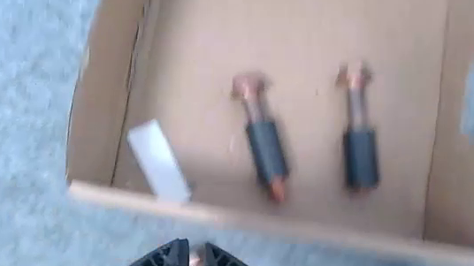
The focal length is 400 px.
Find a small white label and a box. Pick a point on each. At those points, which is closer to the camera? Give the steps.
Small white label: at (158, 160), depth: about 22.9 cm
Box: at (248, 219), depth: about 16.1 cm
Depths: 16.1 < 22.9
Closer to the camera: box
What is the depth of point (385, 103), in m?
0.242
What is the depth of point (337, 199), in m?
0.233
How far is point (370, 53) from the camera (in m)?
0.246
